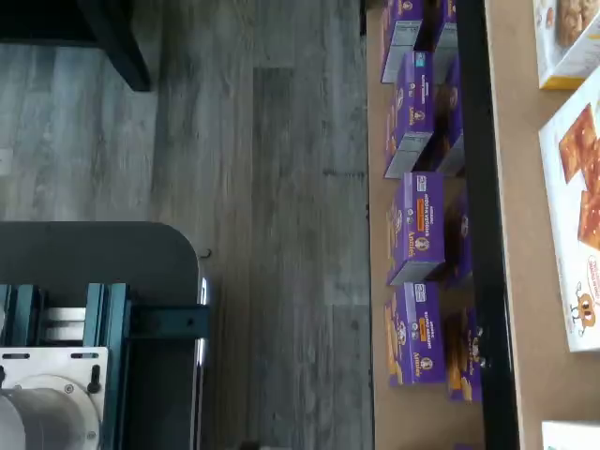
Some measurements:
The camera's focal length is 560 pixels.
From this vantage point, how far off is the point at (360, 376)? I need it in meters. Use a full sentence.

From where the picture was taken, the point at (360, 376) is about 1.015 meters away.

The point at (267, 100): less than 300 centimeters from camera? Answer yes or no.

Yes.

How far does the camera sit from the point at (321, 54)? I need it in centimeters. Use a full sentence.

The z-distance from the camera to the point at (321, 54) is 115.7 centimeters.

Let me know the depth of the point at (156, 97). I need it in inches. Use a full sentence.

The camera is separated from the point at (156, 97) by 45.0 inches.

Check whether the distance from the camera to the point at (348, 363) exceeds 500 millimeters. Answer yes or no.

Yes.

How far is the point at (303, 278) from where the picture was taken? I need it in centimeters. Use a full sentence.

The point at (303, 278) sits 105.7 centimeters from the camera.

